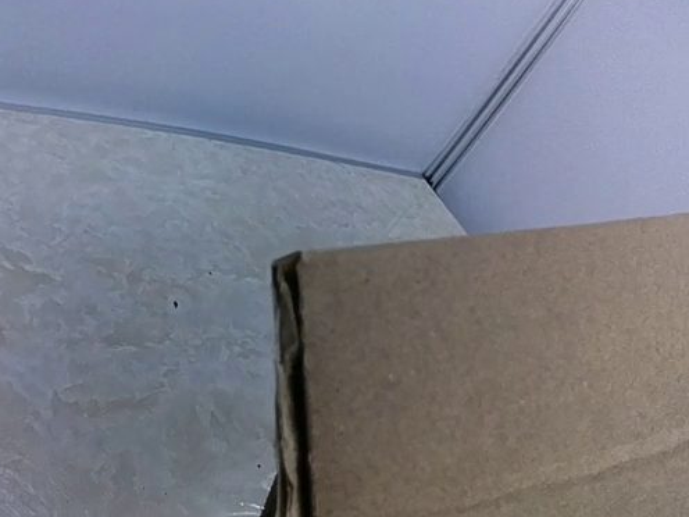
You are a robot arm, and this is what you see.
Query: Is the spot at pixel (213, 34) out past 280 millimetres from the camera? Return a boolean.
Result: True
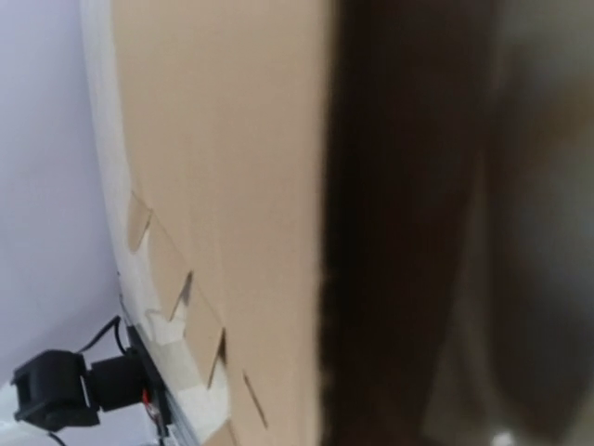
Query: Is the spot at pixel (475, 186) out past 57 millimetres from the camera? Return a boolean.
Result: True
